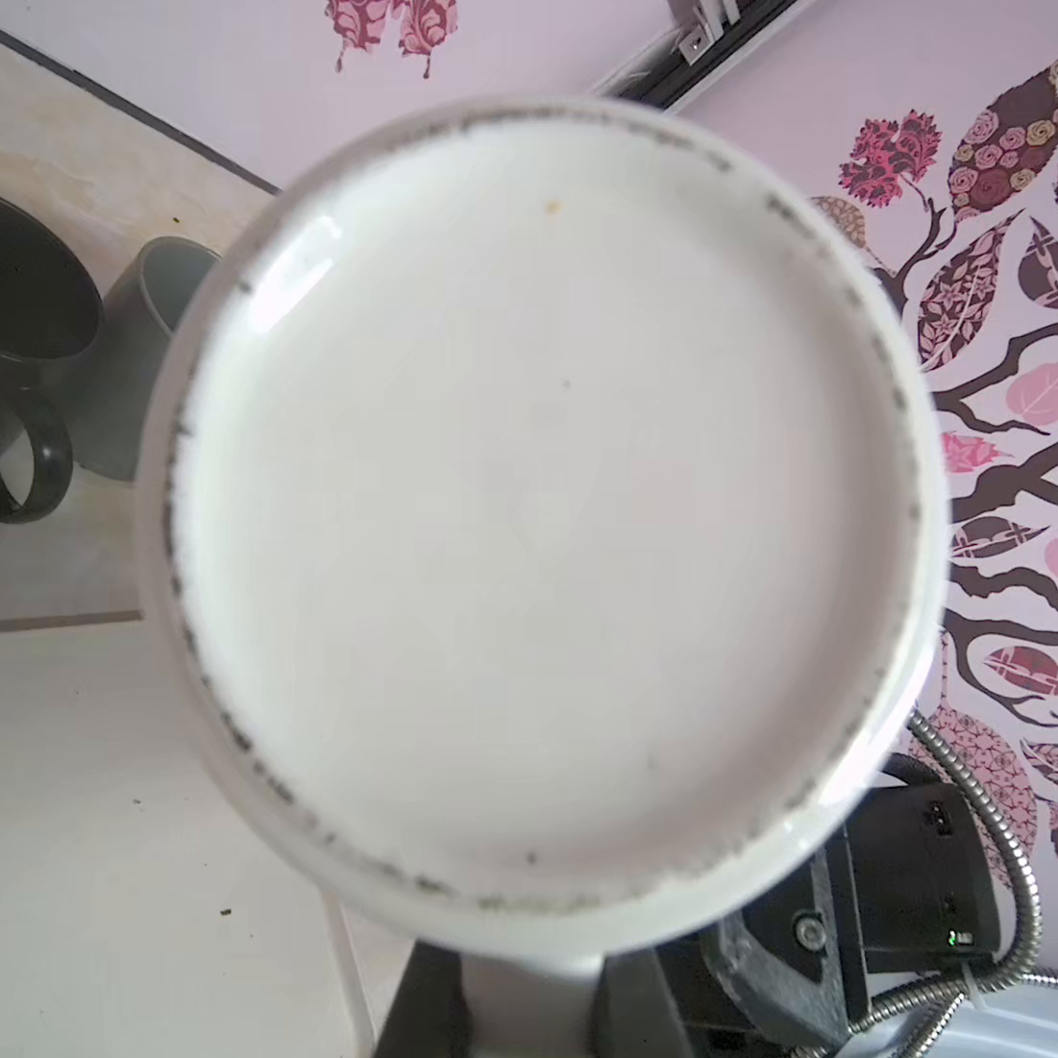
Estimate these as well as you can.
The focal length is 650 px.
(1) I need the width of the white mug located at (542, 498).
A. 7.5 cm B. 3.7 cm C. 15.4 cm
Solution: A
